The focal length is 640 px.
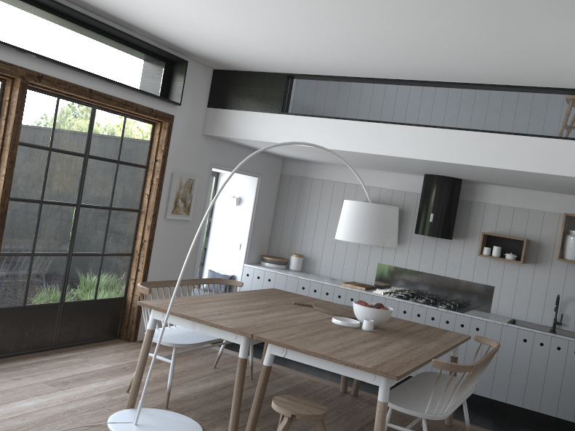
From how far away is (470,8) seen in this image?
12.0 ft

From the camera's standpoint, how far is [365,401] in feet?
18.5

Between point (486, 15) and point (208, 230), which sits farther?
point (208, 230)

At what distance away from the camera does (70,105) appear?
524 centimetres

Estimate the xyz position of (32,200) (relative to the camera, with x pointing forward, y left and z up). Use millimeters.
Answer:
(5041, 2037, 122)

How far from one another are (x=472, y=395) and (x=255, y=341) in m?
3.39

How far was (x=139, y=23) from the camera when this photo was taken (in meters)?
5.21

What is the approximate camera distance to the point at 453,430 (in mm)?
5264

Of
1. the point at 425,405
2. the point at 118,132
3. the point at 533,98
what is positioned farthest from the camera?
the point at 118,132

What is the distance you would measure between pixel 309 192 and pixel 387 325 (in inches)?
130

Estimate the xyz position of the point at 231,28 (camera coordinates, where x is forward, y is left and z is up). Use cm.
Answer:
(492, 44, 144)

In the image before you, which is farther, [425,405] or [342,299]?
[342,299]

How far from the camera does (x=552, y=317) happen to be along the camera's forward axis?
6898 millimetres

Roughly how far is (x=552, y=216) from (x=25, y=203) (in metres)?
5.25

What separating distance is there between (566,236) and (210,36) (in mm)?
4113

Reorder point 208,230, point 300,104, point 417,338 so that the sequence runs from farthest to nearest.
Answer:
point 208,230 → point 300,104 → point 417,338

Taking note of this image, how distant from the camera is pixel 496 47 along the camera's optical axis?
172 inches

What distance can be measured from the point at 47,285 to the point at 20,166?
1.07 metres

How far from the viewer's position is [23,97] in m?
4.63

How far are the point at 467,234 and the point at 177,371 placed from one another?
365cm

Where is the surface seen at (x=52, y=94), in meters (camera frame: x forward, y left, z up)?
(5.05, 1.88, 0.97)

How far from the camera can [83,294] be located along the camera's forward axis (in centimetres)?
573
